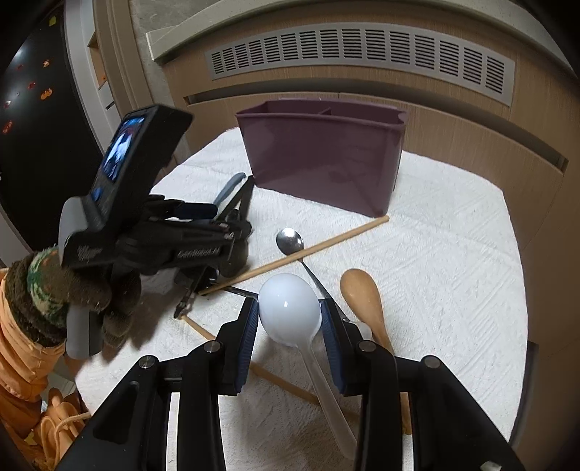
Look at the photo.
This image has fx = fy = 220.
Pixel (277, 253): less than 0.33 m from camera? yes
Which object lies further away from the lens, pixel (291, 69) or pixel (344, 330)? pixel (291, 69)
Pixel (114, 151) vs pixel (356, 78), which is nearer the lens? pixel (114, 151)
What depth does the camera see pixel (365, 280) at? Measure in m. 0.176 m
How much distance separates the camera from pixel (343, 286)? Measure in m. 0.178 m
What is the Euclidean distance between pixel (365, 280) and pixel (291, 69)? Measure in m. 0.374 m
